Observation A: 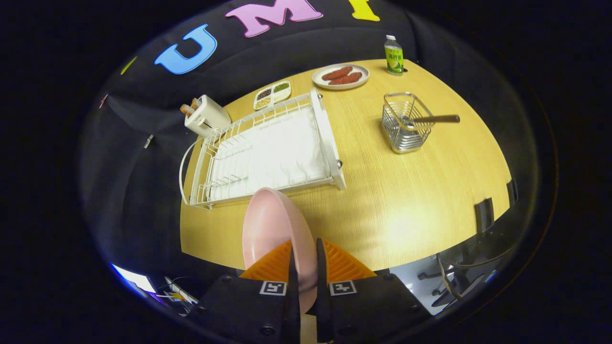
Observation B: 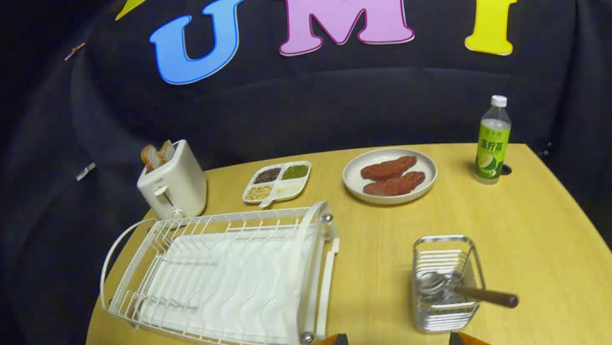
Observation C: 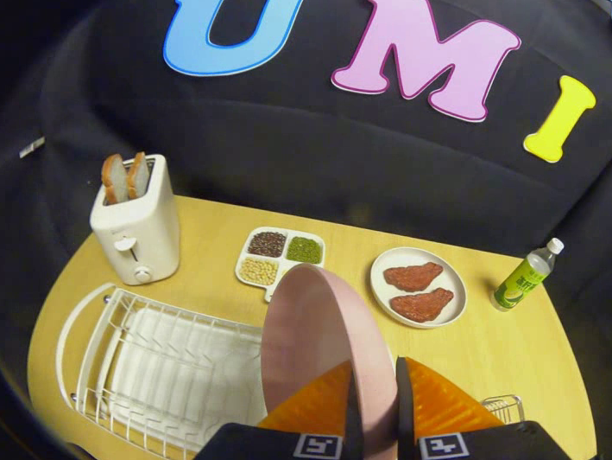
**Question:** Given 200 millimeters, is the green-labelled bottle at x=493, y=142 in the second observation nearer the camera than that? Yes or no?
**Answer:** No

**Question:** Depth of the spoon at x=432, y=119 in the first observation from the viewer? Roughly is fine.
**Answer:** Approximately 165 millimeters

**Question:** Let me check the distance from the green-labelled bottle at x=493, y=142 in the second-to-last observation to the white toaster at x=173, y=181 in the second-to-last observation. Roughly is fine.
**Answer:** Approximately 659 millimeters

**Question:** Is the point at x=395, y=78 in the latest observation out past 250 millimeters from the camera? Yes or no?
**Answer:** Yes

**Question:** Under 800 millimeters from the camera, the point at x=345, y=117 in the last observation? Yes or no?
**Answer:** Yes

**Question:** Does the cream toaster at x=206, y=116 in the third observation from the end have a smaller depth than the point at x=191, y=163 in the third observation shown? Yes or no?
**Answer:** Yes

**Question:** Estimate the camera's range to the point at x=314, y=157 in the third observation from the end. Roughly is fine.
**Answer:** Approximately 341 millimeters

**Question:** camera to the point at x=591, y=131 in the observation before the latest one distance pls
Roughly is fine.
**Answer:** Approximately 511 millimeters

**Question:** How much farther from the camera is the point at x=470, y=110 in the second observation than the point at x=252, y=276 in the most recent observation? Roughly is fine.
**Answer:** 227 millimeters

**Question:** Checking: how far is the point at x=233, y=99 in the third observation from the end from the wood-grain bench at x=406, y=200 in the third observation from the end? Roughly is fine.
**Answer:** Approximately 865 millimeters

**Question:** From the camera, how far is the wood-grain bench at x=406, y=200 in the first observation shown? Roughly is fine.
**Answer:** Approximately 249 millimeters

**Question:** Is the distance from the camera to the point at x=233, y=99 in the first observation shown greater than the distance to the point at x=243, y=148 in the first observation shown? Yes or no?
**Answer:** Yes

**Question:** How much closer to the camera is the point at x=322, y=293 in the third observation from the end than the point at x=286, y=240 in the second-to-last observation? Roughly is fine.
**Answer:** 394 millimeters

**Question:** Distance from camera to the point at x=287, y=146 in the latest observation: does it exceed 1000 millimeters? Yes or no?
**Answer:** No

